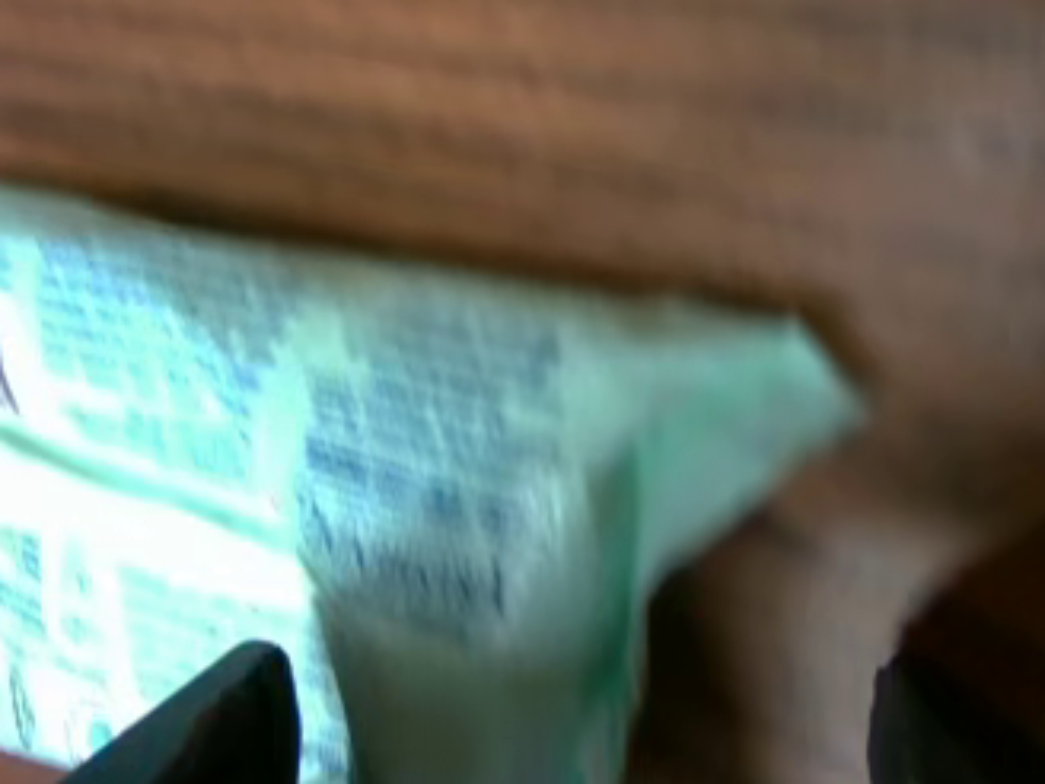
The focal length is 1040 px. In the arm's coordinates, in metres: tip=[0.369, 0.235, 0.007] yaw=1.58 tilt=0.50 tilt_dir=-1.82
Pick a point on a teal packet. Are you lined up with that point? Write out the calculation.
Teal packet: at (371, 463)
Spot straight below the gripper: (592, 698)
Offset right in the picture ≈ -0.023 m
Offset up in the picture ≈ 0.020 m
Picture right, in the arm's axes = (cos(yaw), sin(yaw)) = (cos(1.58), sin(1.58)) = (-0.009, 1.000)
Picture up, in the arm's axes = (-sin(yaw), cos(yaw)) = (-1.000, -0.009)
Move = offset right × picture right + offset up × picture up = -0.023 × (-0.009, 1.000) + 0.020 × (-1.000, -0.009) = (-0.020, -0.023) m
Goal = tip + move = (0.369, 0.235) + (-0.020, -0.023) = (0.349, 0.212) m
Distance to move = √((-0.020)² + (-0.023)²) = 0.030 m
Lined up (within 0.02 m)? 0.030 ≥ 0.02, so no
